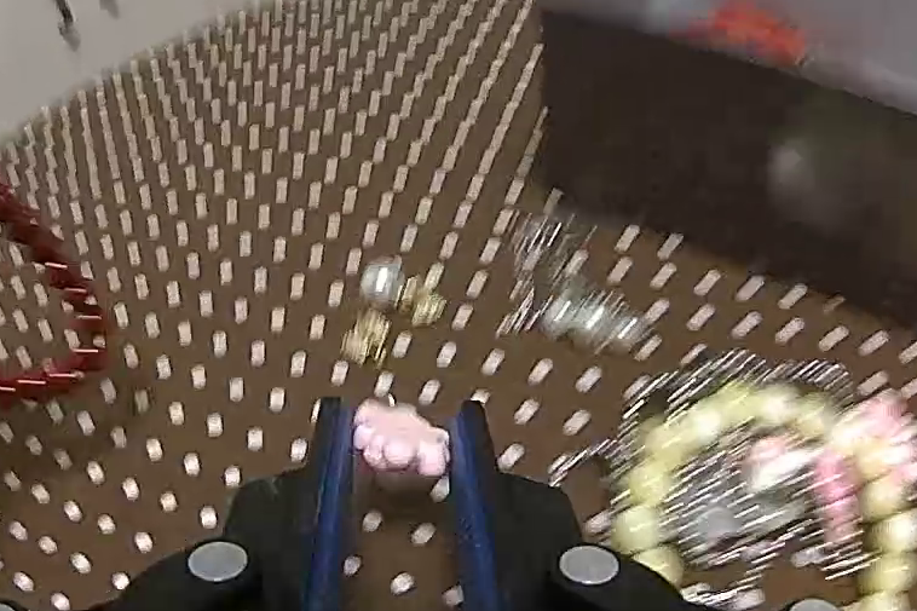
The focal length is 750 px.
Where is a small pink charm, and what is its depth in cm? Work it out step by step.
Location: (394, 439)
Edges: (401, 407), (401, 483)
Apparent span = 483 - 407 = 76 px
Physical span ≈ 1.4 cm
Depth = focal length · physical span / apparent span = 750 · 1.4 / 76 = 13.8 cm
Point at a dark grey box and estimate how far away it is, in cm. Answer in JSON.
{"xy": [912, 172], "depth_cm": 13.4}
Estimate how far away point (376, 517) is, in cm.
15.7
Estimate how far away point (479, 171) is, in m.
0.228
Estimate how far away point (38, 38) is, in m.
0.731
